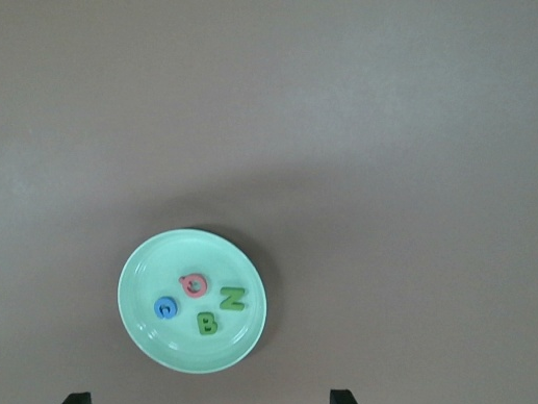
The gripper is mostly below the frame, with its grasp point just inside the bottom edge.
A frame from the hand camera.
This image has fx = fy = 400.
quick check: the green plate seen at (191, 328) left or right of the tool tip
Answer in a sentence.
Answer:
The side of the gripper that the green plate seen at (191, 328) is on is the left.
Check the distance from my fingertips to the green letter seen at (233, 294). Answer in a sentence.
Answer:
The green letter seen at (233, 294) lies roughly 0.37 meters from the fingertips.
From the tips of the fingers, how far forward along the approach axis is the green plate seen at (191, 328)? Answer in a sentence.
Answer:
The remaining forward travel before the fingers are even with the green plate seen at (191, 328) is 0.39 meters.
